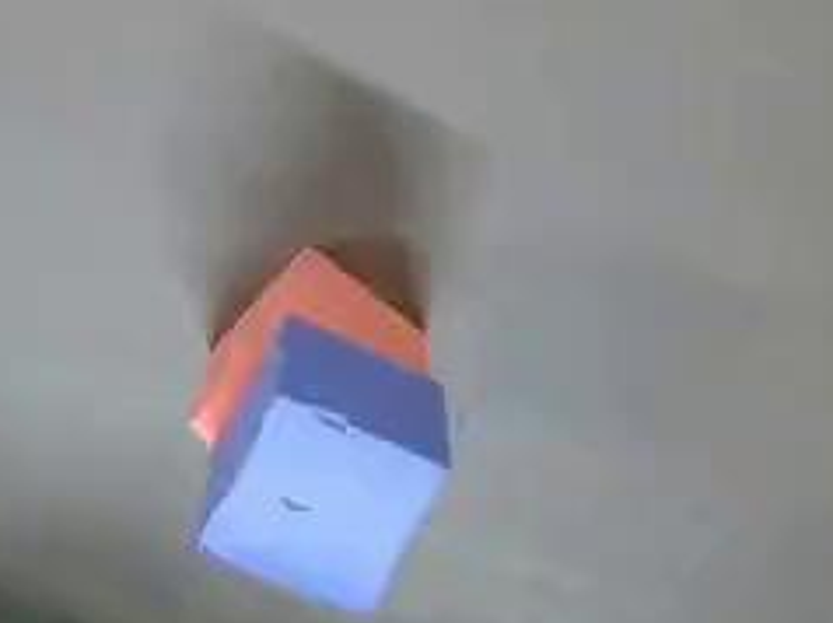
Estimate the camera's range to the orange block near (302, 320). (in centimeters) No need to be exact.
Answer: 46 cm
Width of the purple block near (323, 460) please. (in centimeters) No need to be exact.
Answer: 7 cm
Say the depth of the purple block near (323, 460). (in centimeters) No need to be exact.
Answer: 41 cm
